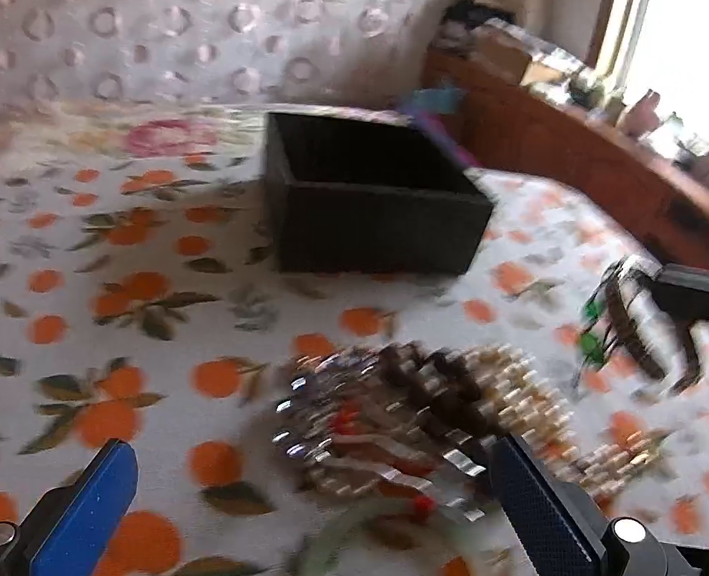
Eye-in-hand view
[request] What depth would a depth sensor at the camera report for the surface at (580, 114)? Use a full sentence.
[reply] In this image, the depth of the surface at (580, 114) is roughly 56.9 inches.
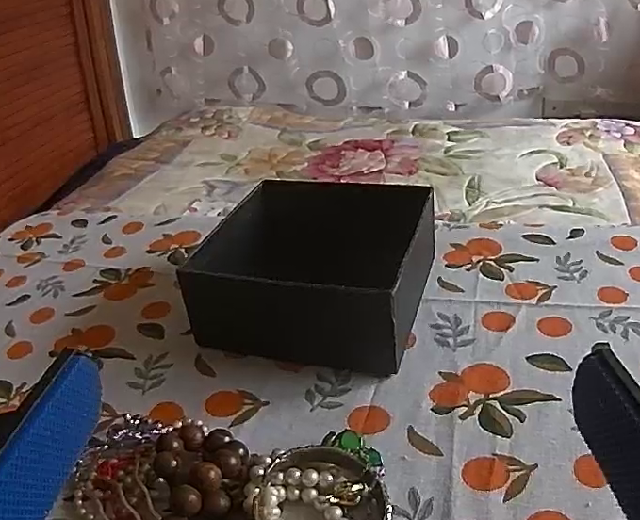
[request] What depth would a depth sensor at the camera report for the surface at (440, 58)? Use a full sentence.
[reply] In this image, the depth of the surface at (440, 58) is roughly 81.4 inches.
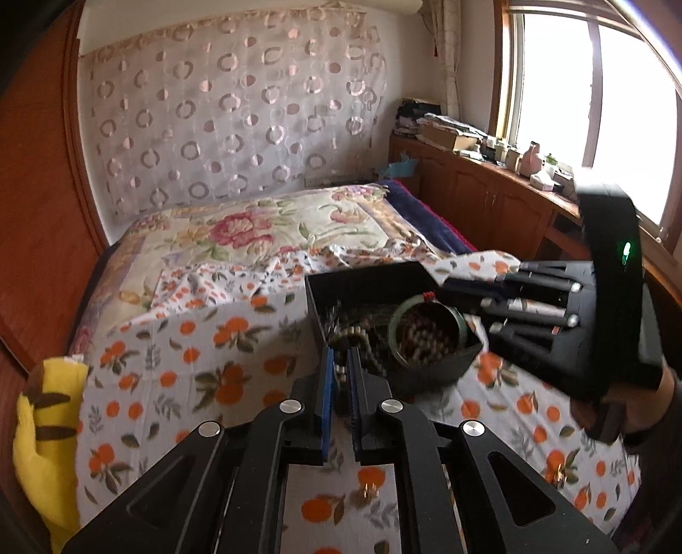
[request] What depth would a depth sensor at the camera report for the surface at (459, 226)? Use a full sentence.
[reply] In this image, the depth of the surface at (459, 226) is roughly 62.1 inches.
